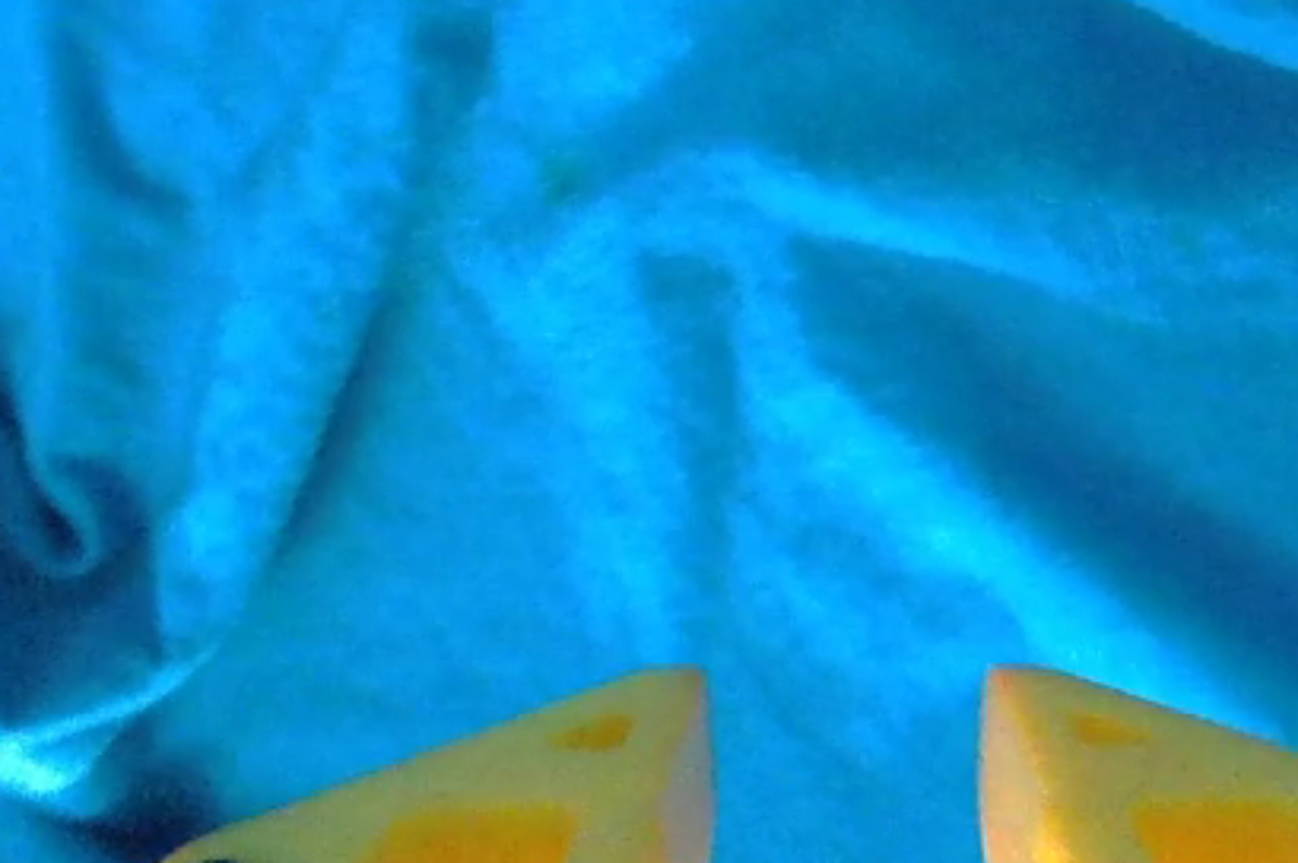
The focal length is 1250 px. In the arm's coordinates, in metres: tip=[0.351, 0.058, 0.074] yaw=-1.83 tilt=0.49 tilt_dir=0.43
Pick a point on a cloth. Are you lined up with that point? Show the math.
Cloth: at (845, 99)
Going straight down, the gripper lands at: (999, 517)
Gap right in the image: about -0.017 m
Gap up in the image: about 0.050 m
Image right, in the arm's axes = (cos(yaw), sin(yaw)) = (cos(-1.83), sin(-1.83)) = (-0.256, -0.967)
Image up, in the arm's axes = (-sin(yaw), cos(yaw)) = (0.967, -0.256)
Move = gap right * image right + gap up * image up = -0.017 * (-0.256, -0.967) + 0.050 * (0.967, -0.256) = (0.053, 0.004) m
Goal = tip + move = (0.351, 0.058) + (0.053, 0.004) = (0.404, 0.062) m
Length of the move = sqrt(0.053^2 + 0.004^2) = 0.053 m
Lined up (within 0.02 m)? 0.053 >= 0.02, so no
